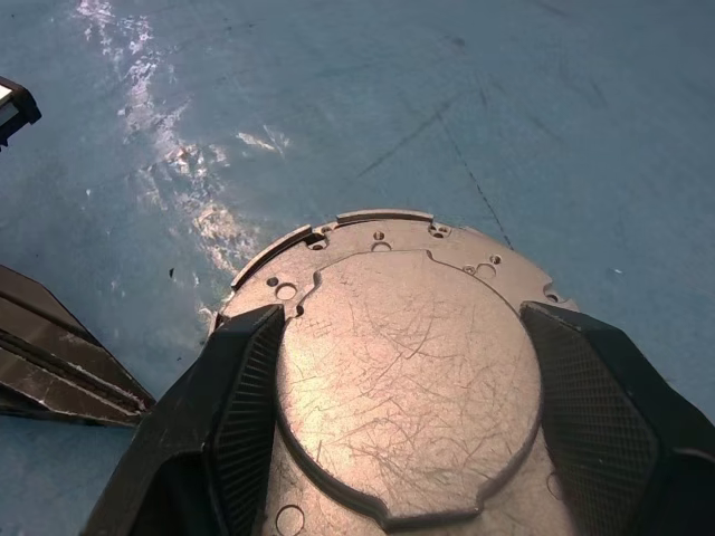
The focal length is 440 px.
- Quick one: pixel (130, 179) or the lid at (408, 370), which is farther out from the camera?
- Pixel (130, 179)
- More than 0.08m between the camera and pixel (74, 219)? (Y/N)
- Y
